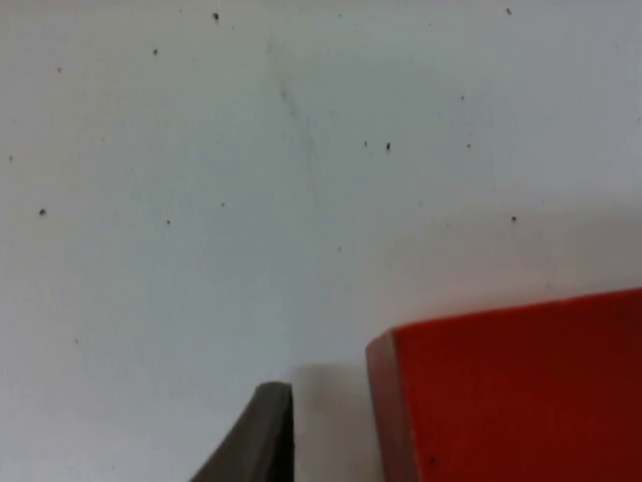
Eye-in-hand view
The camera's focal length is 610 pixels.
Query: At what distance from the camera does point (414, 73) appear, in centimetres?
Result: 15.7 centimetres, roughly.
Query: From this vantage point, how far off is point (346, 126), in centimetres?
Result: It's 15.3 centimetres away.
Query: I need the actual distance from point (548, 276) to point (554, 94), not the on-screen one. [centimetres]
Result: Looks like 4.8 centimetres.
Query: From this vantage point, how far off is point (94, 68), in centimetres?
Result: Somewhere near 15.4 centimetres.
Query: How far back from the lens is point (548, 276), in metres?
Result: I'd estimate 0.147 metres.
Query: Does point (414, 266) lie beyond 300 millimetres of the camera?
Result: No.
